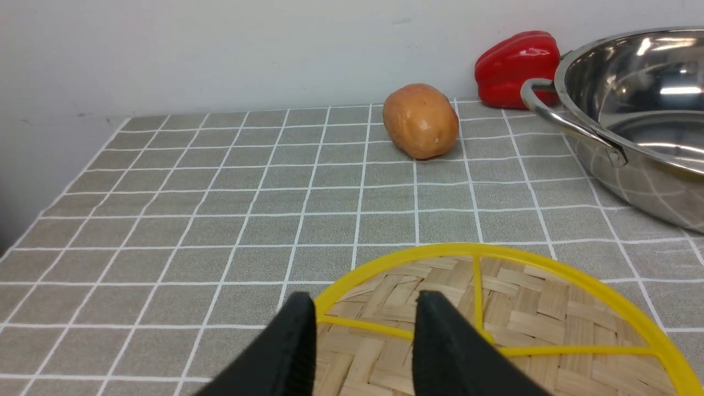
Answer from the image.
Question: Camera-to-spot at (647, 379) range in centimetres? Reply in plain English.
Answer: The camera is 24.9 centimeters from the spot at (647, 379).

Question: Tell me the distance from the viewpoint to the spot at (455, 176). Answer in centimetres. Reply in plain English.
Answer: About 44.3 centimeters.

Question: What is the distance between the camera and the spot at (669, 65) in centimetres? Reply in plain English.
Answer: 47.7 centimeters or so.

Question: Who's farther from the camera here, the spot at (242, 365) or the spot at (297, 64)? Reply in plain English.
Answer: That's the spot at (297, 64).

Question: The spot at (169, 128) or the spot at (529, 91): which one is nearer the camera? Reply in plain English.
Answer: The spot at (529, 91) is closest.

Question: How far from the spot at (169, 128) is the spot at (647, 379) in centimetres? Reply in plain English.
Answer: It comes to 51.6 centimeters.

